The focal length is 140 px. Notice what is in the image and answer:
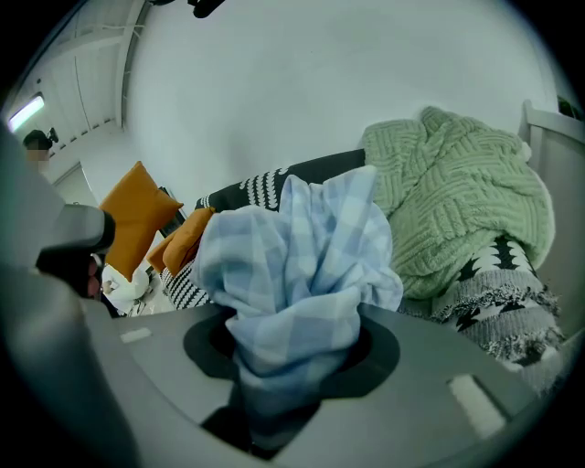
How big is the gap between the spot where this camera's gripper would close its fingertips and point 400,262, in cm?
25.2

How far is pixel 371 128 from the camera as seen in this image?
293 mm

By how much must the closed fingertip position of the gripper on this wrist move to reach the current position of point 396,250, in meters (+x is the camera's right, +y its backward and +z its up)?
(0.222, -0.144, 0.010)

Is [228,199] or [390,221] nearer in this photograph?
[390,221]

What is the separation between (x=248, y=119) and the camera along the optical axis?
0.464 m

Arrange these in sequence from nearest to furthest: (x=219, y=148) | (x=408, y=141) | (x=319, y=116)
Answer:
1. (x=408, y=141)
2. (x=319, y=116)
3. (x=219, y=148)

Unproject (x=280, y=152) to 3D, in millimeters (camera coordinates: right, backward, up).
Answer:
(-55, -507, 312)

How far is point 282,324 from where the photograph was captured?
0.210ft

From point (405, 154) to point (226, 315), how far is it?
41.0 centimetres

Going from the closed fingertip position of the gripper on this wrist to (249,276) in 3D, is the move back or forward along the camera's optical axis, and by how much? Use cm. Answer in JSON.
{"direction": "back", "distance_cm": 2.7}

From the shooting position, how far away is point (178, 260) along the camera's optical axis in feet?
2.304

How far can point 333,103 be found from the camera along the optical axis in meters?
0.321

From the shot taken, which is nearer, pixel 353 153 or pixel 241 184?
pixel 353 153

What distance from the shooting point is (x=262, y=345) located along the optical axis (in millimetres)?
61

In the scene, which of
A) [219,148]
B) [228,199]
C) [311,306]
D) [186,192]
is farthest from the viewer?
[186,192]

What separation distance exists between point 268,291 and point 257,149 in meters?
0.622

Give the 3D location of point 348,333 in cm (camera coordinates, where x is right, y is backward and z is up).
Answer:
(3.0, -6.3, -5.7)

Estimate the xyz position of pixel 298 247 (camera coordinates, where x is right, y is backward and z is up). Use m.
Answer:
(0.003, -0.091, -0.011)

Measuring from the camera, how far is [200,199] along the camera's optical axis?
1.009 metres

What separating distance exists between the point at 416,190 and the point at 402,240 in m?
0.112

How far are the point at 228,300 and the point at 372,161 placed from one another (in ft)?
1.244

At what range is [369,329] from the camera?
0.200ft

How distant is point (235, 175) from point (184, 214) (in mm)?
1348

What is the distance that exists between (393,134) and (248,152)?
0.567 meters

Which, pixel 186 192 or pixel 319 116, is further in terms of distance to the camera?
pixel 186 192

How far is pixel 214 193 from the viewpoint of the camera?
0.850 m

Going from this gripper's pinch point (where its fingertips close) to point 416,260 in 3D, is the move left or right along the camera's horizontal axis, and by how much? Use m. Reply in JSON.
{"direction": "right", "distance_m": 0.220}
